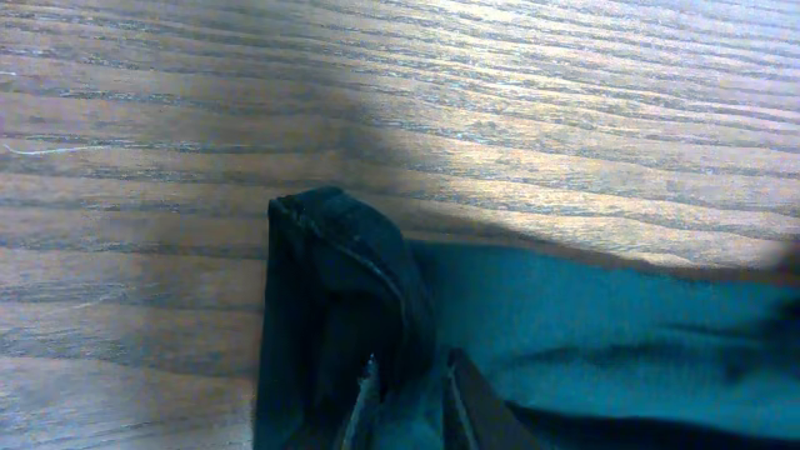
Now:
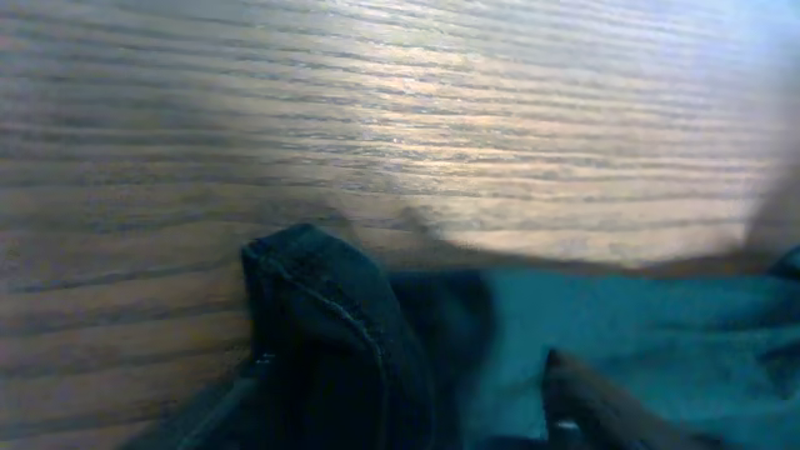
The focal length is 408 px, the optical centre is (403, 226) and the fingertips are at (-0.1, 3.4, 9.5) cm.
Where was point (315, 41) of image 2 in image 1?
out of view
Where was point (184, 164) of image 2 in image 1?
[293, 66]
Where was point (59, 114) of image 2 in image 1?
[204, 17]
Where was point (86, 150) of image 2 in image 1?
[222, 48]
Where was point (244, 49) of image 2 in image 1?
out of view
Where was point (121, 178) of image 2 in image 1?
[247, 72]
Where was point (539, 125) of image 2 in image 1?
[610, 61]
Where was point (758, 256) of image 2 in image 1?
out of view
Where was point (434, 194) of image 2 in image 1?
[502, 114]
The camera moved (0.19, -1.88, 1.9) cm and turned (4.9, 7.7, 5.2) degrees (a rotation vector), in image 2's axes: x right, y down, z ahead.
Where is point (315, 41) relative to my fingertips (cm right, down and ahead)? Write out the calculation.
Same point in image 1: out of view, so can't triangulate
Depth by eye ≈ 12.5 cm
Right of the camera = (x - centre x) * depth / focal length = (315 - 403) * 12.5 / 408 = -2.7 cm
Down from the camera = (y - centre y) * depth / focal length = (41 - 226) * 12.5 / 408 = -5.7 cm
Offset = (right, down, depth) - fingertips = (-2.7, -5.7, 12.5) - (-0.1, 3.4, 9.5) = (-2.6, -9.1, 3.0) cm
Between the fingers? no
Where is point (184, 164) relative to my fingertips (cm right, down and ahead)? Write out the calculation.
Same point in image 1: (293, 66)
Lens distortion: small
With the camera's turn undone = (293, 66) rotated by (-4.9, -7.7, -5.2) degrees = (223, 112)
Parallax in y = 112 - 164 = -52 px
Pixels from centre = 112 - 226 = -114 px
Depth = (focal length * move down - pixels from centre * move ahead) / parallax = (408 * (-1.88) - (-114) * 1.9) / (-52) = (-767.04 - (-216.6)) / (-52) = -550.44 / (-52) = 10.6 cm
Right of the camera = (x - centre x) * depth / focal length = (184 - 403) * 10.6 / 408 = -5.7 cm
Down from the camera = (y - centre y) * depth / focal length = (164 - 226) * 10.6 / 408 = -1.6 cm
Offset = (right, down, depth) - fingertips = (-5.7, -1.6, 10.6) - (-0.1, 3.4, 9.5) = (-5.6, -5.0, 1.1) cm
Between the fingers? no
